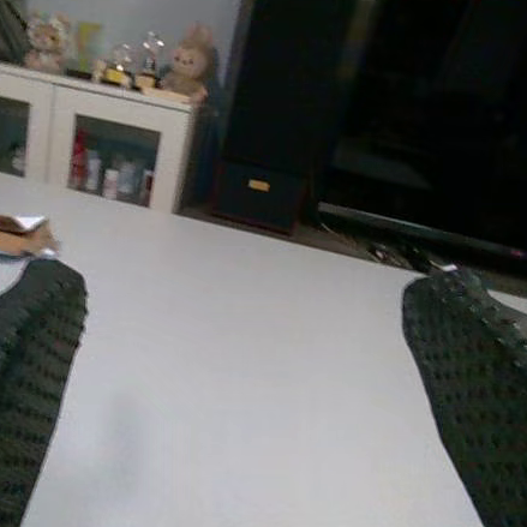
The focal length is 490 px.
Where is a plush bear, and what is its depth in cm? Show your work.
Location: (48, 34)
Edge pixels: (29, 41), (66, 44)
Apparent size = sqrt((66 - 29)^2 + (44 - 41)^2) = 37 px
Real size: about 11.0 cm
Distance from the camera = focal length * real size / apparent size = 490 * 11.0 / 37 = 145.7 cm
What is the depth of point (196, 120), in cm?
124.7
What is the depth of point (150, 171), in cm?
127.5
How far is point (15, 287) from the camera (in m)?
0.083
